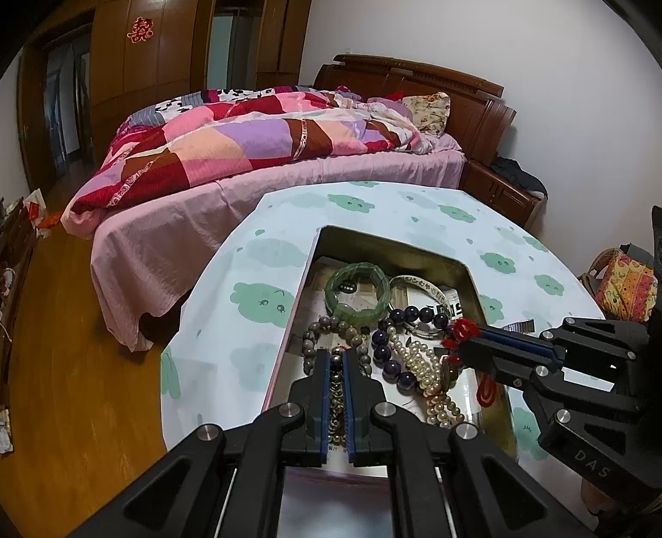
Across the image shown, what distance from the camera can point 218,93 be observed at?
1.529m

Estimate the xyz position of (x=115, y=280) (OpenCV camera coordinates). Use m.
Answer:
(-0.599, 0.018, 0.556)

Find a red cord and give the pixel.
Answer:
[461, 330]

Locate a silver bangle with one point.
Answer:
[429,289]

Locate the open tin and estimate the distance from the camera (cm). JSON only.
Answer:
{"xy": [459, 268], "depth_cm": 23.7}

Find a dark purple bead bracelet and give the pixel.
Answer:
(381, 353)

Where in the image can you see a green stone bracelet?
(358, 294)

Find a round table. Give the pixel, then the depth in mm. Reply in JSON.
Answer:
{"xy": [253, 302], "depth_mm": 208}

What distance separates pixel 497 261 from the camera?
32.8 cm

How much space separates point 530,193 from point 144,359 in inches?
82.53

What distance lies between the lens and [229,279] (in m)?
0.227

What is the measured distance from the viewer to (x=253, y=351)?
0.174m

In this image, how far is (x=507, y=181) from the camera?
129.9cm

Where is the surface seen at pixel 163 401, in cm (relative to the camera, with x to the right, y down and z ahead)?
(-15.1, 11.5, 17.8)

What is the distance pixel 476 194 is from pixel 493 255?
1.377 m

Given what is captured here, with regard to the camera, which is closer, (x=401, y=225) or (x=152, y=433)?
(x=401, y=225)

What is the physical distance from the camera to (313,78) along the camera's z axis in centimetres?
267.4

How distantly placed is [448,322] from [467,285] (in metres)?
0.039

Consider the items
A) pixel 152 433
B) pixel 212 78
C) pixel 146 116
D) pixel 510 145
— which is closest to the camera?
pixel 152 433

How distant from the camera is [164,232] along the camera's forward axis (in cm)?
61.1

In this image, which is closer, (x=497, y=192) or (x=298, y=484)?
(x=298, y=484)

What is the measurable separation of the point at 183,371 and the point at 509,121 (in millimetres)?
1965

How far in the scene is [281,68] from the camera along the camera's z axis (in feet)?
8.434
